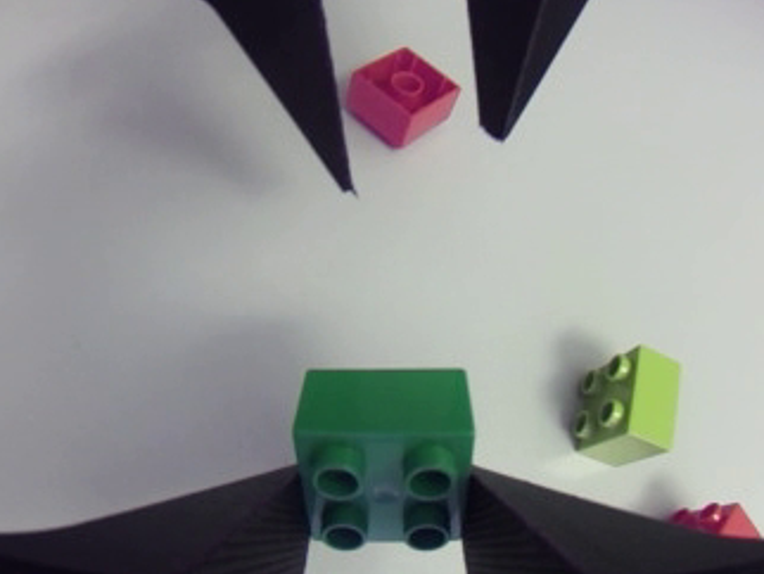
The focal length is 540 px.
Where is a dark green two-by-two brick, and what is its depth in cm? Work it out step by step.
Position in the image: (385, 451)
Endpoints: (297, 458), (470, 458)
Size in pixels = 470 - 297 = 173 px
Real size ~ 3.3 cm
Depth = focal length * real size / size in pixels = 540 * 3.3 / 173 = 10.3 cm
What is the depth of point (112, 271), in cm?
16.4
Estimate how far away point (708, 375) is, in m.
0.204
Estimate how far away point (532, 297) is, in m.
0.196
